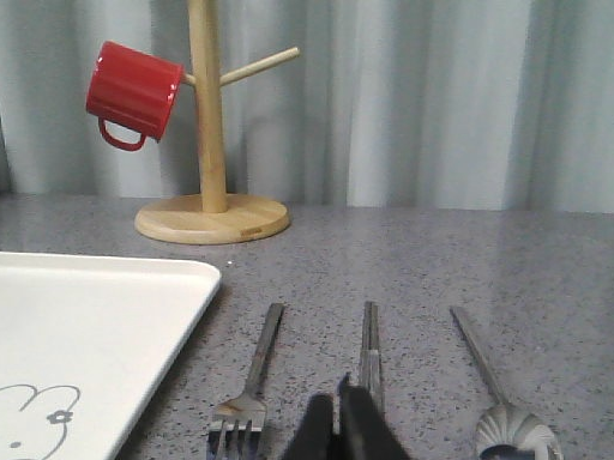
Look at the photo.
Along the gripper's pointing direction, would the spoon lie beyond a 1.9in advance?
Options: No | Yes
Yes
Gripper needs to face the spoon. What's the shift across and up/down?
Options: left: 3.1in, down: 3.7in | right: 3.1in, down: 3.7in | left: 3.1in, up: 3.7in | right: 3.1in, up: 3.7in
right: 3.1in, down: 3.7in
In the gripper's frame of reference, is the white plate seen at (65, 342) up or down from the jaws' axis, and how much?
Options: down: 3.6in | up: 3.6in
down: 3.6in
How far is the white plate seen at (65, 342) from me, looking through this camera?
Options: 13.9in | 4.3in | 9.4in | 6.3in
13.9in
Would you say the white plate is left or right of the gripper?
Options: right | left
left
